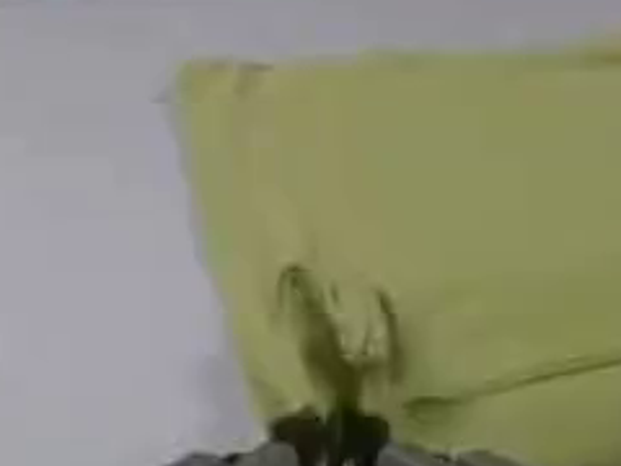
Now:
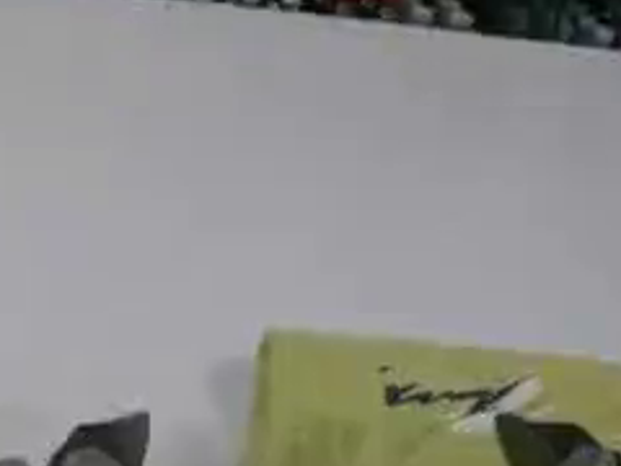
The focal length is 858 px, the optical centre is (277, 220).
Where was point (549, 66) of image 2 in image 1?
out of view
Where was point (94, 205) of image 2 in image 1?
[158, 185]
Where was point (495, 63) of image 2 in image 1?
out of view
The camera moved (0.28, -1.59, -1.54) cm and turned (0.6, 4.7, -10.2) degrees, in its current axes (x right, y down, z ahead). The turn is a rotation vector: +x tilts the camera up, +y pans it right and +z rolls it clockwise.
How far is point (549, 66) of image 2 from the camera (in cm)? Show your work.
Same point in image 1: out of view, so can't triangulate
Depth by eye ≈ 63.0 cm
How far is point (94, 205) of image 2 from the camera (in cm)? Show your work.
Same point in image 1: (158, 185)
Lens distortion: small
With the camera's turn undone = (158, 185) rotated by (-0.6, -4.7, 10.2) degrees = (93, 166)
Parallax in y = 166 − 205 = -39 px
Pixels from centre = 166 − 220 = -54 px
Depth = (focal length × move down − pixels from centre × move ahead) / parallax = (858 × (-1.59) − (-54) × (-1.54)) / (-39) = (-1364.22 − 83.16) / (-39) = -1447.38 / (-39) = 37.1 cm
